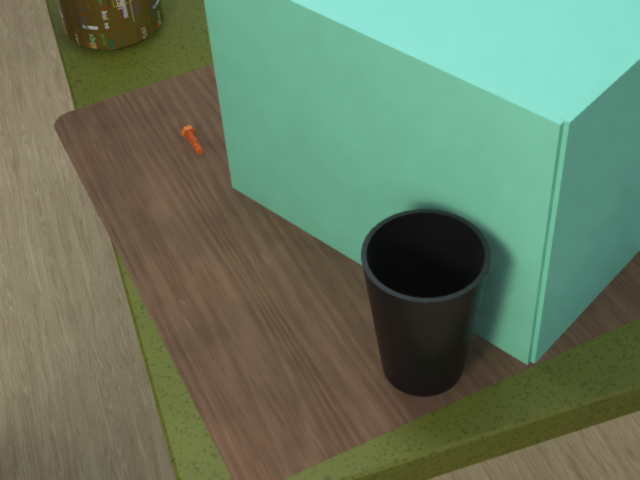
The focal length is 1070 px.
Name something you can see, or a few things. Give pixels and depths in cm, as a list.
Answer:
- bolt (191,137): 82.3 cm

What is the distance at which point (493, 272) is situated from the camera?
632 millimetres

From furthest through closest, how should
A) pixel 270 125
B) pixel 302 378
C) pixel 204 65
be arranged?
pixel 204 65 → pixel 270 125 → pixel 302 378

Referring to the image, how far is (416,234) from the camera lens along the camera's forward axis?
2.066 feet

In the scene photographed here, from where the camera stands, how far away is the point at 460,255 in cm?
62.7

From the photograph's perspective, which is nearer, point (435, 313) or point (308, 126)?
point (435, 313)

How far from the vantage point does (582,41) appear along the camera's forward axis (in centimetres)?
57.4

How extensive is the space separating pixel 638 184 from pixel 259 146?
0.823 ft

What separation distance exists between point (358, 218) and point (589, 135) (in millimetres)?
188

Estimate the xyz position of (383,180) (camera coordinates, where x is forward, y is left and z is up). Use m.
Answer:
(0.655, -0.039, 0.036)

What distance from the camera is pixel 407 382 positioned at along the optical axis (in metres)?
0.641

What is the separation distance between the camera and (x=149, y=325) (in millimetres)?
702

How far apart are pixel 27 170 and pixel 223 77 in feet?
5.312

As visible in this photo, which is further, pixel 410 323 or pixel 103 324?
pixel 103 324

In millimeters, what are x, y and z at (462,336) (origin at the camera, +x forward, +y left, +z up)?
(611, -81, -55)

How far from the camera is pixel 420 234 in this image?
0.630 m

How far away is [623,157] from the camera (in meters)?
0.612

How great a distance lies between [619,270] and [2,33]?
7.179 feet
